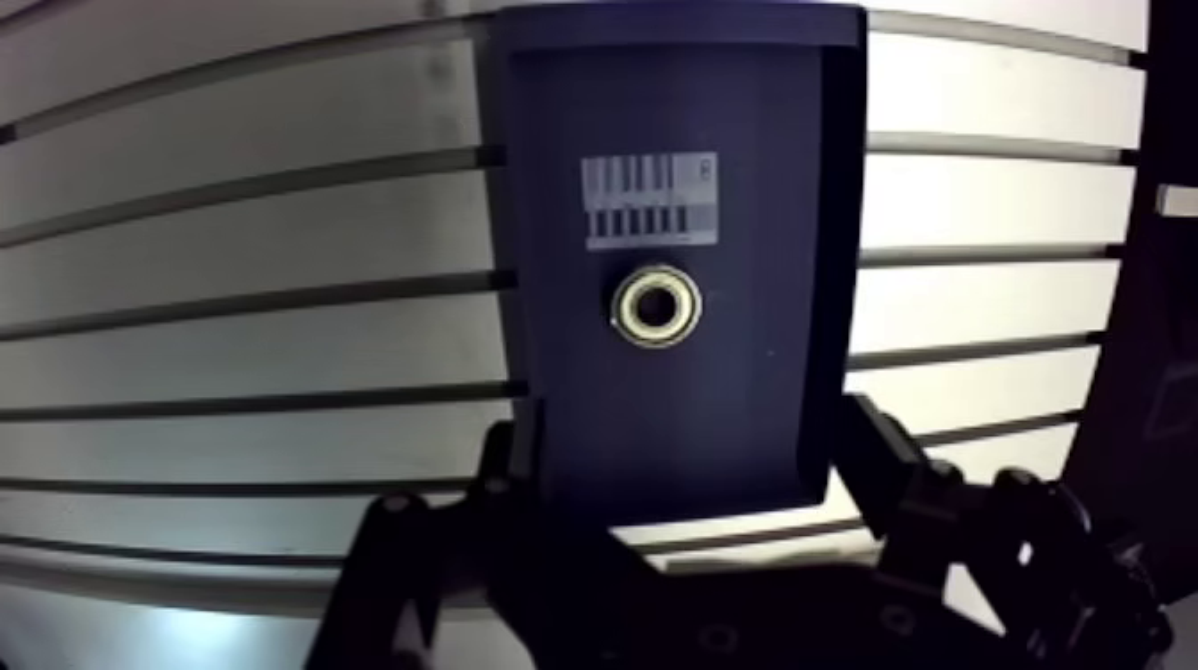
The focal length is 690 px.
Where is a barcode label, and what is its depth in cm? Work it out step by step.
Position in the image: (651, 191)
Edges: (583, 204), (716, 196)
Apparent span = √((716 - 583)² + (204 - 196)²) = 133 px
Actual span ≈ 5.0 cm
Depth = focal length × actual span / apparent span = 690 × 5.0 / 133 = 25.9 cm
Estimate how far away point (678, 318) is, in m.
0.260
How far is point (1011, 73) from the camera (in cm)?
23.2
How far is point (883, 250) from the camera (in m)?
0.271
